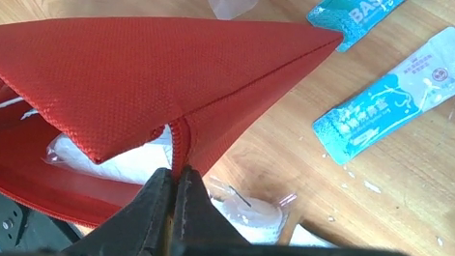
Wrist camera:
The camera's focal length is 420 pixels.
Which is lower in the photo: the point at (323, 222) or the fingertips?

the point at (323, 222)

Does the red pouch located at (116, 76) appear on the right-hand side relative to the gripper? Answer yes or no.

no

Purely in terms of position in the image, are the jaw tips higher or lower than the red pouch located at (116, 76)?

lower

